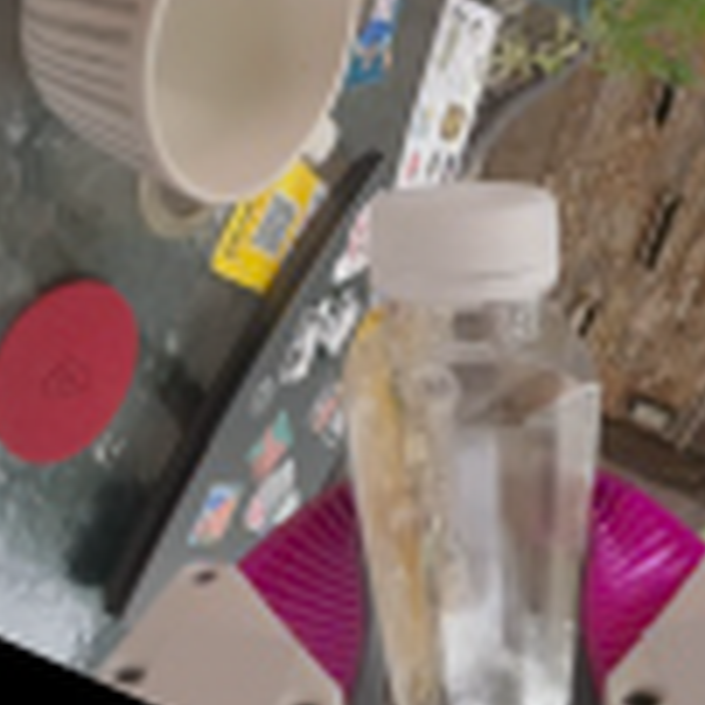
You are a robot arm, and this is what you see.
Query: Report the point-to-point distance between the spot at (x=310, y=66) and the spot at (x=219, y=45). Measure in millimetres.
Result: 34
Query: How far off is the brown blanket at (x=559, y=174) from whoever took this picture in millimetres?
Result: no brown blanket in this image
Query: Where along the depth axis is the cream ribbed cup at (x=198, y=38), counting from the camera in millimetres?
Result: 182
